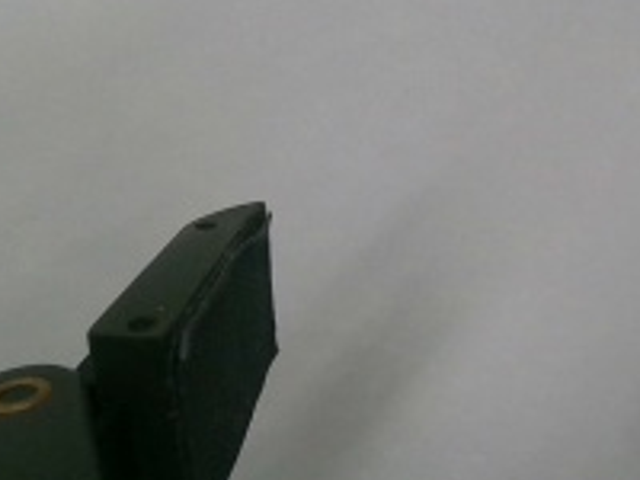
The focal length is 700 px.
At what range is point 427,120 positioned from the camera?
0.184 metres

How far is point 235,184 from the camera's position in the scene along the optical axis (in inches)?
6.78

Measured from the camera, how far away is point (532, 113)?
0.613ft

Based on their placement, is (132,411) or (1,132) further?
(1,132)

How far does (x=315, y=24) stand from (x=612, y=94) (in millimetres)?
87

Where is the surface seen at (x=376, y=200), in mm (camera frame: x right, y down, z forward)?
(14, -10, 173)

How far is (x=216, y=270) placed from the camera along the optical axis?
86 millimetres

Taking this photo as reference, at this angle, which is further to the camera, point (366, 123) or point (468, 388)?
point (366, 123)

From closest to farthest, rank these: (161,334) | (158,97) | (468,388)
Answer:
(161,334)
(468,388)
(158,97)

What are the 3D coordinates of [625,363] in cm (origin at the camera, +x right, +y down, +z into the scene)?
(7.5, 3.0, 16.1)

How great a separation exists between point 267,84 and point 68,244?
62mm

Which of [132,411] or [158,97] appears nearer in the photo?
[132,411]

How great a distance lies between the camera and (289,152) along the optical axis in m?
0.177

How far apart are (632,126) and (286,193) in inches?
3.93

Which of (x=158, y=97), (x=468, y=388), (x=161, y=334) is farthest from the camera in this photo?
(x=158, y=97)

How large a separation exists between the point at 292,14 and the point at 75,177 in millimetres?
72

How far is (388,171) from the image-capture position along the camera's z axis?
0.177 m

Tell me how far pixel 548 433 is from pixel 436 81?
0.318 feet

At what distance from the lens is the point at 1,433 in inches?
2.70

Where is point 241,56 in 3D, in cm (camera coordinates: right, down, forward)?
(-2.0, -4.8, 18.7)

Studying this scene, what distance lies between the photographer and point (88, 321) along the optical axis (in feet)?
0.516

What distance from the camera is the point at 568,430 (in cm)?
15.4
